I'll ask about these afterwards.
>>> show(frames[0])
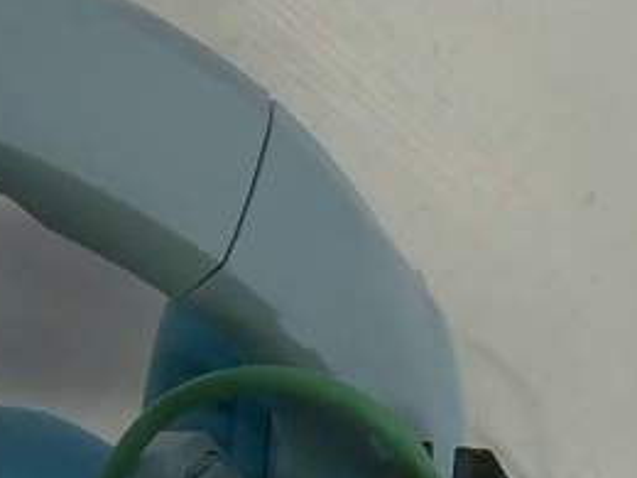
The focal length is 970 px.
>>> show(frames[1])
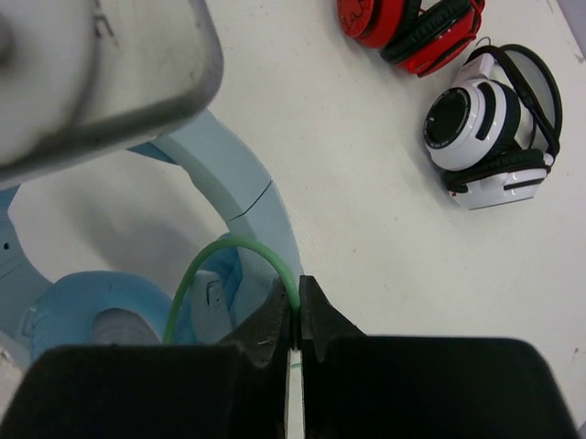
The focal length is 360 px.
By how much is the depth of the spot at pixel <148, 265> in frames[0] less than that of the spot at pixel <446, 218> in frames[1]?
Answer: 31.4 centimeters
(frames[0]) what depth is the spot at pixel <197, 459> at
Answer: 16.2 centimeters
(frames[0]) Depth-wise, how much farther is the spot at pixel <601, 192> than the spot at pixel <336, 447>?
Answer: 25.2 centimeters
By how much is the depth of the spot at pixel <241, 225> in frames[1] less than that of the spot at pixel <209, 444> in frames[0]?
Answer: 2.1 centimeters
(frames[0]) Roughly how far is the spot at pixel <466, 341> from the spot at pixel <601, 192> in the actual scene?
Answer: 8.4 centimeters
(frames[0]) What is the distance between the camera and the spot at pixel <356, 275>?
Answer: 14.1 centimeters
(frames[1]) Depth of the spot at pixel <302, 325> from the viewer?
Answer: 9.2 centimeters
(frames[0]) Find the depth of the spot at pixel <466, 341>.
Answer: 39.4 centimeters
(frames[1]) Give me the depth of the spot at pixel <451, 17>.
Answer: 33.2 centimeters
